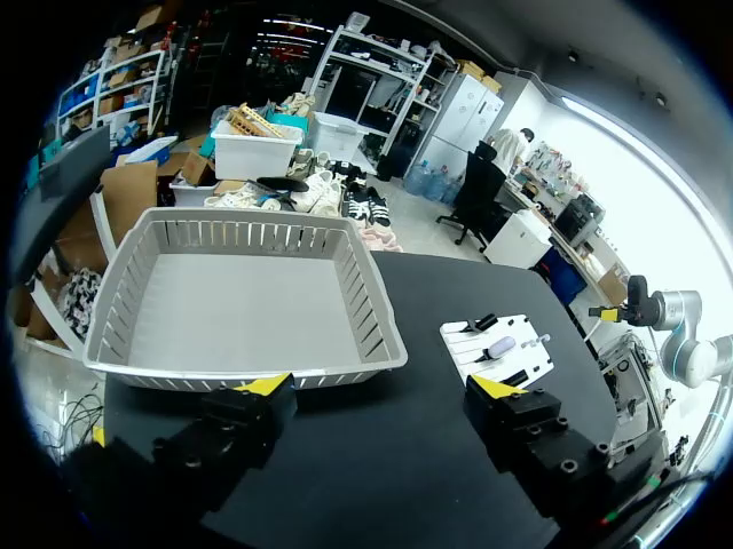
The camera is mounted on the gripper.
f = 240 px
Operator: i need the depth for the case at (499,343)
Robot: Approximately 34.7 centimeters.
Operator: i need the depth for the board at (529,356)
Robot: Approximately 43.5 centimeters.
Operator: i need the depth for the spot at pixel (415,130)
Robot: Approximately 275.9 centimeters.
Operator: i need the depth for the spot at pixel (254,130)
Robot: Approximately 82.3 centimeters.
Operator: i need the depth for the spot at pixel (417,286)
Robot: Approximately 45.1 centimeters.
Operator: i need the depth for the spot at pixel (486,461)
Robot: Approximately 25.2 centimeters.
